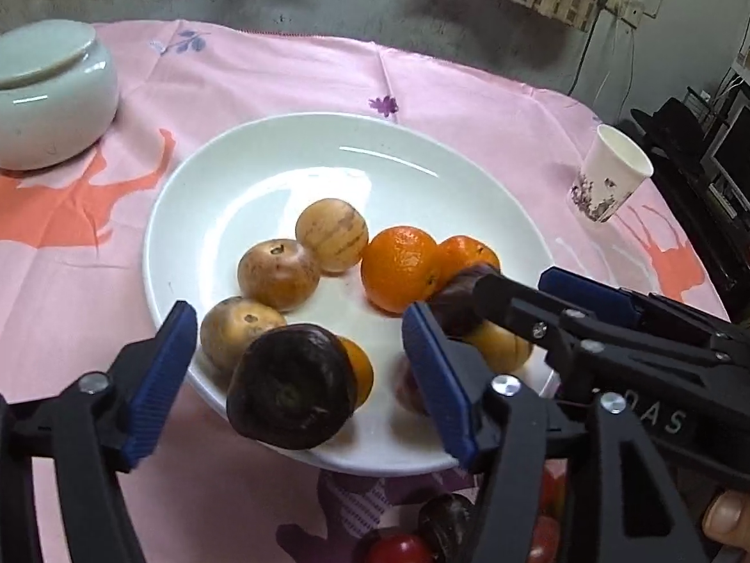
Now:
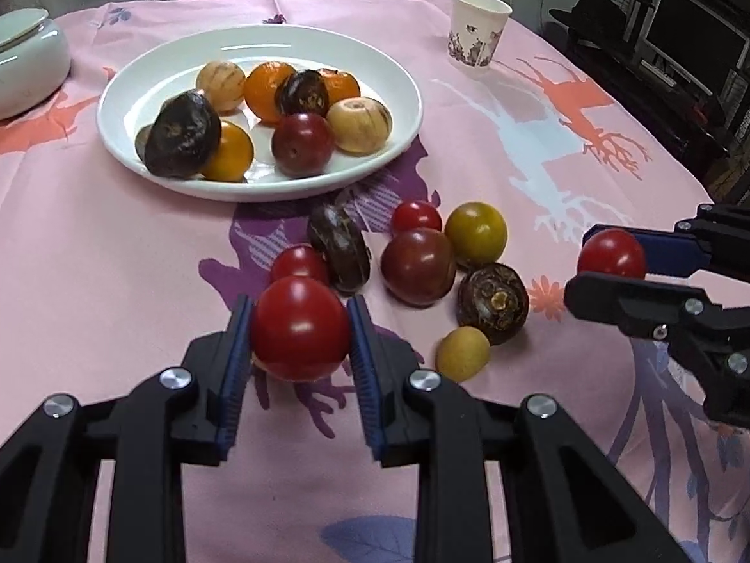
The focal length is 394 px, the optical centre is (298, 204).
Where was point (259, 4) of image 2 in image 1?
[364, 71]
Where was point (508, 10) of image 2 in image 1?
[647, 164]
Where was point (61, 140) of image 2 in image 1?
[89, 250]
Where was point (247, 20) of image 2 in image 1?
[351, 96]
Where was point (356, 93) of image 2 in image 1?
hidden
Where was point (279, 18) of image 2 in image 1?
[391, 102]
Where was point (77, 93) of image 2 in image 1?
[120, 163]
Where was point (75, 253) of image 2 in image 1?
hidden
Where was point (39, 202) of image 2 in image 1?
[53, 357]
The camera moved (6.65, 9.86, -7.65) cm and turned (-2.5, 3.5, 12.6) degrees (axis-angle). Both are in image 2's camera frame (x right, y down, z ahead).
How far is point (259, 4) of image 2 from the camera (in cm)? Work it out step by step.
In image 1: (364, 71)
Lens distortion: too large to triangulate
Depth: about 49.1 cm
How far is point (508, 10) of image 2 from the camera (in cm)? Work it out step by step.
In image 1: (647, 164)
Lens distortion: too large to triangulate
Depth: about 35.0 cm
